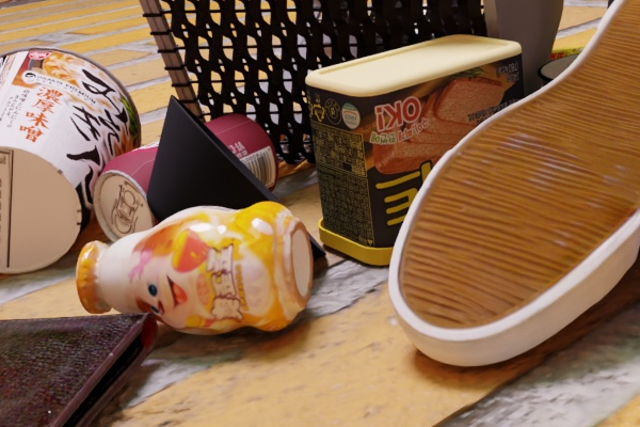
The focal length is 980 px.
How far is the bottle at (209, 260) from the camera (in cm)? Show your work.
Endpoints: (75, 279), (313, 263)
Real size ≈ 11.6 cm
Apparent size = √((313 − 75)² + (279 − 263)²) = 239 px
Distance = focal length × real size ÷ apparent size = 980 × 11.6 ÷ 239 = 47.6 cm
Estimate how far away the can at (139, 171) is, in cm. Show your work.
Endpoints: (92, 191), (272, 143)
Real size ≈ 11.9 cm
Apparent size = √((272 − 92)² + (191 − 143)²) = 186 px
Distance = focal length × real size ÷ apparent size = 980 × 11.9 ÷ 186 = 62.7 cm
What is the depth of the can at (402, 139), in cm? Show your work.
Endpoints: (387, 51), (387, 264)
Real size ≈ 12.6 cm
Apparent size = 264 − 51 = 213 px
Distance = focal length × real size ÷ apparent size = 980 × 12.6 ÷ 213 = 58.0 cm
